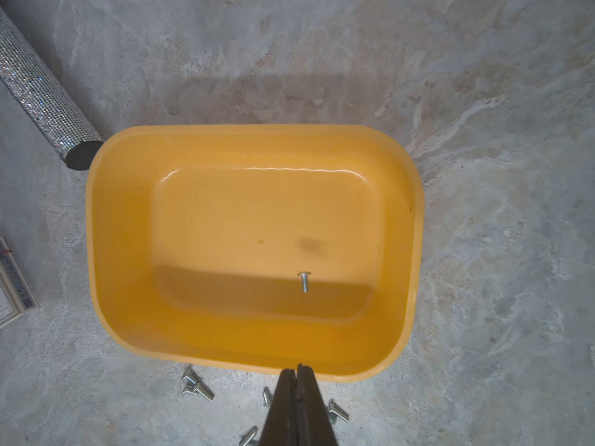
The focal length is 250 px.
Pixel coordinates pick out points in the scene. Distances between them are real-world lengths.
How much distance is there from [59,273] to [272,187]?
0.884ft

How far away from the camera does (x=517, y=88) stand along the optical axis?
0.684 feet

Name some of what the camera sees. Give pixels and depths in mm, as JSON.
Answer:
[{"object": "yellow storage box", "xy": [96, 231], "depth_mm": 197}, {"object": "glittery silver tube", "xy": [26, 77], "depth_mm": 230}]

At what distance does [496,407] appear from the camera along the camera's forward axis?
8.71 inches

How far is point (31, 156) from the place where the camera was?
277 millimetres

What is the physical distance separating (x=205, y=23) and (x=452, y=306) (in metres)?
0.331

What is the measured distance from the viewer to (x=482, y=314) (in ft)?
0.719

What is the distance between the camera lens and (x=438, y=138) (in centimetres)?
21.8

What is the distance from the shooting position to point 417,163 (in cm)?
22.1

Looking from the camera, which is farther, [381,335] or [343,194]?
[343,194]

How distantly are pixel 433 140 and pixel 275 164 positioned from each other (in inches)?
5.43

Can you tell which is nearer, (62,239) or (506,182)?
(506,182)

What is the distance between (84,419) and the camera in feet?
0.938

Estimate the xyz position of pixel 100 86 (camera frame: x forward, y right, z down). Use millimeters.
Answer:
(259, -201, -129)

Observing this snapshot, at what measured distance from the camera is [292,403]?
0.236ft

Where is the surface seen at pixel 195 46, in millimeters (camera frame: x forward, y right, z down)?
(243, -97, -155)

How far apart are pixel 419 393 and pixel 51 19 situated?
19.81 inches
